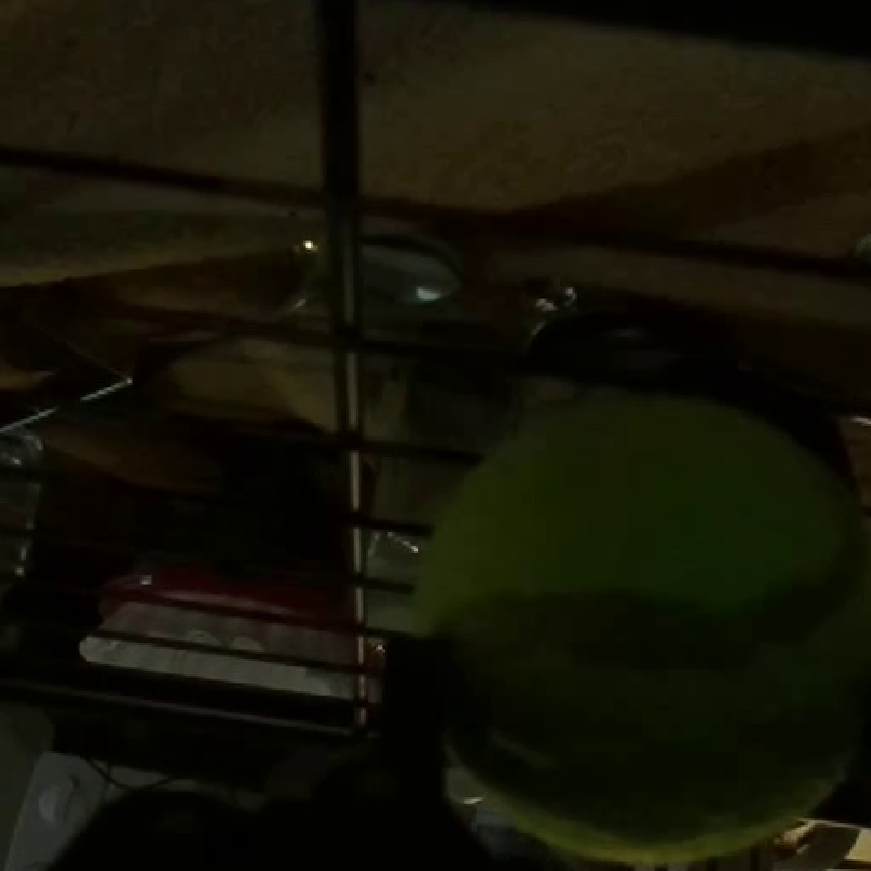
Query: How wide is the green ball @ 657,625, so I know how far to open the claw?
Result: 59 mm
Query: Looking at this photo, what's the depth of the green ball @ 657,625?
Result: 151 mm
